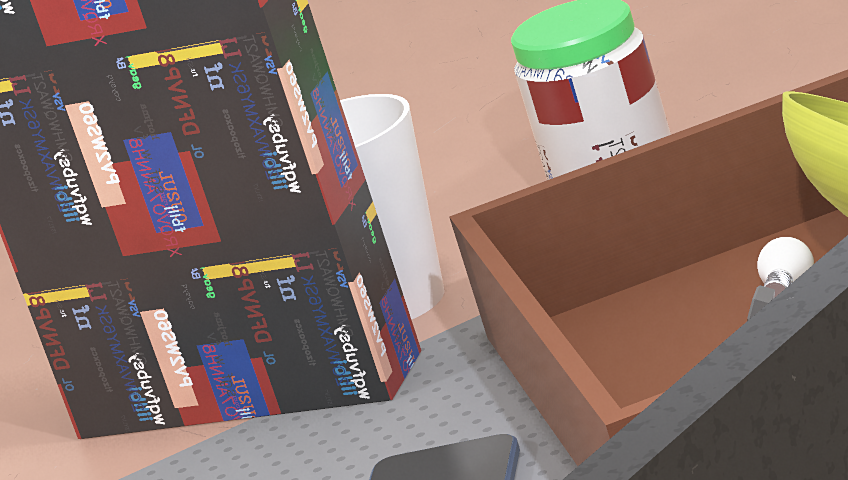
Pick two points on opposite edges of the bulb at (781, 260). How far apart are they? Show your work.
Real size ≈ 2.9 cm
Endpoints: (761, 279), (802, 243)
Size in pixels = √((802 − 761)² + (279 − 243)²) = 55 px
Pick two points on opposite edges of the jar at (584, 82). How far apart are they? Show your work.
Real size ≈ 7.6 cm
Endpoints: (523, 101), (650, 63)
Size in pixels = √((650 − 523)² + (101 − 63)²) = 133 px
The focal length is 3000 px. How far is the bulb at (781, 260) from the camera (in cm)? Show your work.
Depth = focal length × real size ÷ size in pixels = 3000 × 2.9 ÷ 55 = 158.2 cm
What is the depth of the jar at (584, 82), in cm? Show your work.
Depth = focal length × real size ÷ size in pixels = 3000 × 7.6 ÷ 133 = 171.4 cm
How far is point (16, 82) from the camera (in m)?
1.583
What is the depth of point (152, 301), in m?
1.621
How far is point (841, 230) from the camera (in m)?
1.630
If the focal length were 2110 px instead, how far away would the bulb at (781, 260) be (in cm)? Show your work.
Depth = focal length × real size ÷ size in pixels = 2110 × 2.9 ÷ 55 = 111.3 cm
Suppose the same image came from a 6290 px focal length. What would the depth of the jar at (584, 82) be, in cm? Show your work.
Depth = focal length × real size ÷ size in pixels = 6290 × 7.6 ÷ 133 = 359.4 cm
